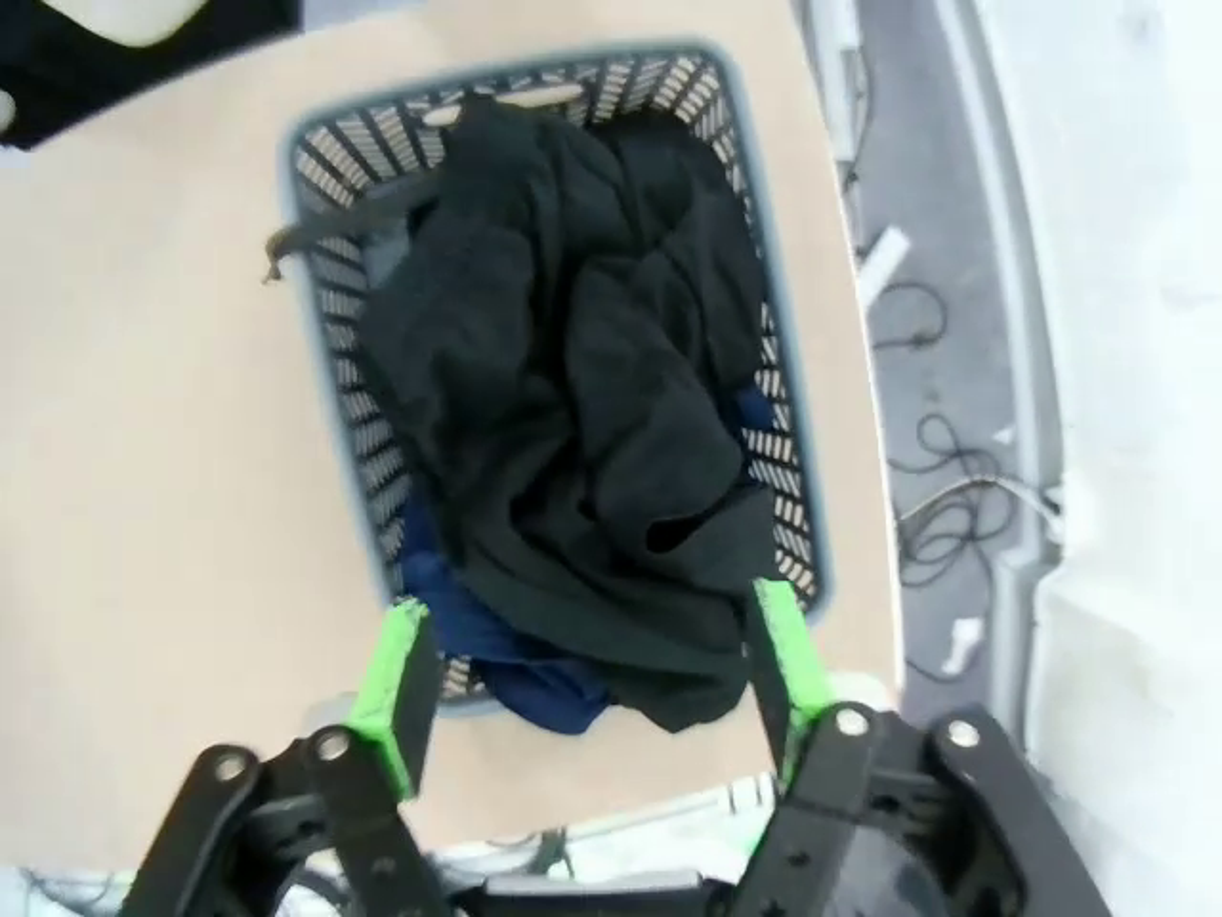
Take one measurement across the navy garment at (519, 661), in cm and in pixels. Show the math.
True span ~ 12.5 cm
Endpoints: (403, 544), (586, 728)
Span in pixels = sqrt((586 - 403)**2 + (728 - 544)**2) = 260 px
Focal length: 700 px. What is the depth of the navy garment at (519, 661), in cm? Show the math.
Depth = focal length * true span / span in pixels = 700 * 12.5 / 260 = 33.7 cm
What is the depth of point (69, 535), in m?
0.398
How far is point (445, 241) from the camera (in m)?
0.279
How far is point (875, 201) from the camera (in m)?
1.369
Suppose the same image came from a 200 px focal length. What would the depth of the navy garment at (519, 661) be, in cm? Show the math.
Depth = focal length * true span / span in pixels = 200 * 12.5 / 260 = 9.6 cm
